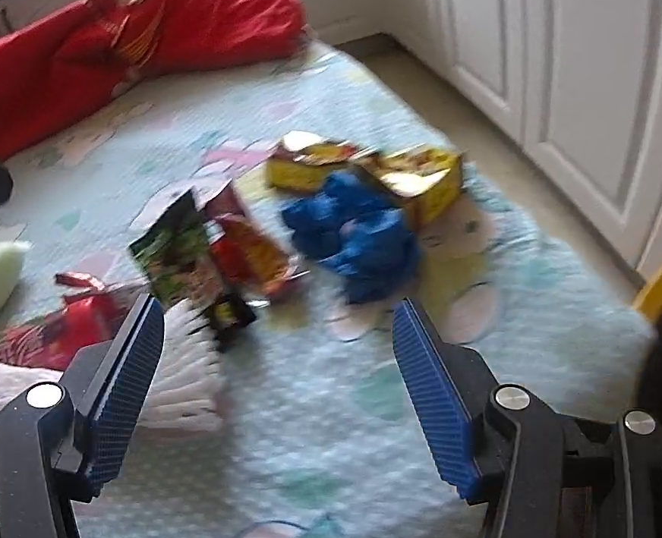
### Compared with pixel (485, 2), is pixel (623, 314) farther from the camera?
No

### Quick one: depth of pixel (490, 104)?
102.2cm

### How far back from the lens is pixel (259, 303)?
24.0cm

